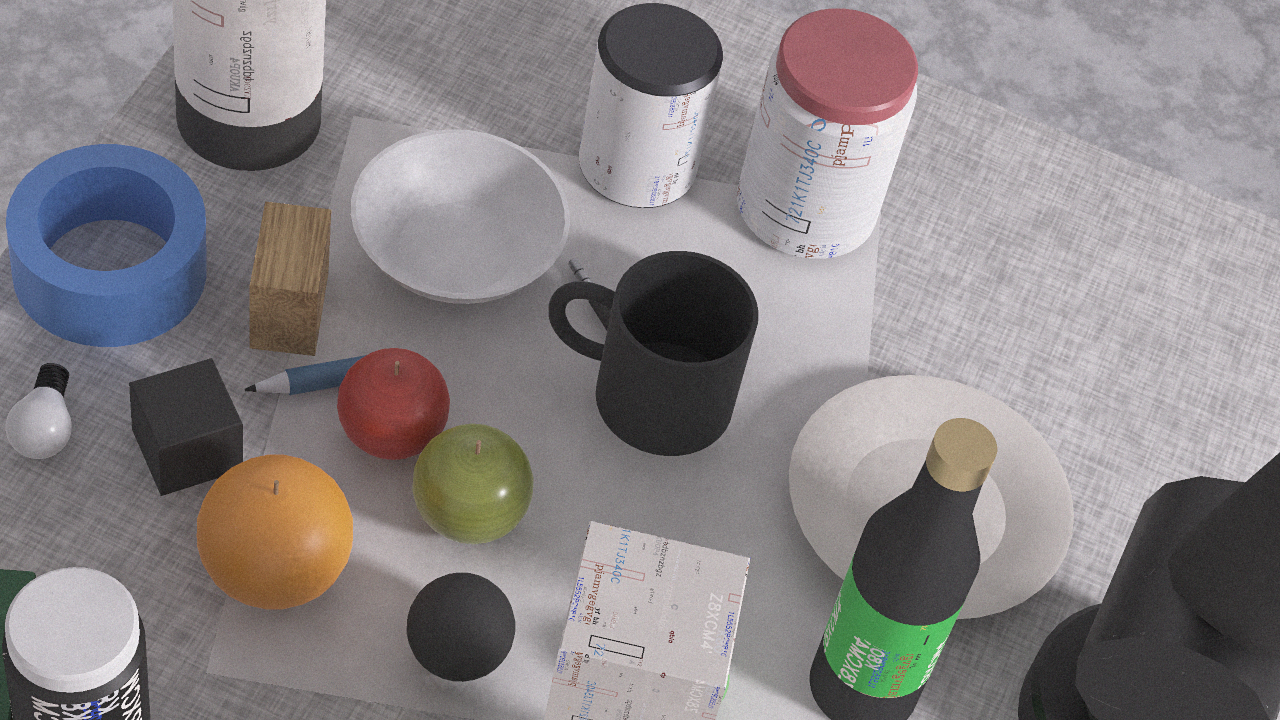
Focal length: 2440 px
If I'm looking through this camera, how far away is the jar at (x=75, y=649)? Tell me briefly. Roughly 3.7 feet from the viewpoint.
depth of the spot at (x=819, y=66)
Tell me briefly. 4.6 feet, roughly.
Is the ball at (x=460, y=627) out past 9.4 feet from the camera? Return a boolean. false
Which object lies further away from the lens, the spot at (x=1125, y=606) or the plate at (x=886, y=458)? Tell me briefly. the plate at (x=886, y=458)
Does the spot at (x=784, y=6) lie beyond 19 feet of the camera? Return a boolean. false
